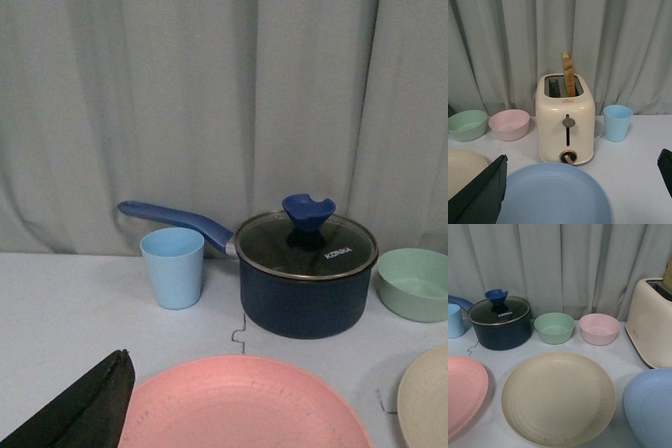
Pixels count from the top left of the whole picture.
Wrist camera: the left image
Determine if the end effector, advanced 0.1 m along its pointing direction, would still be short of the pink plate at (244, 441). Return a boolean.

true

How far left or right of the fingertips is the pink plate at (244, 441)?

Should be 22 mm left.

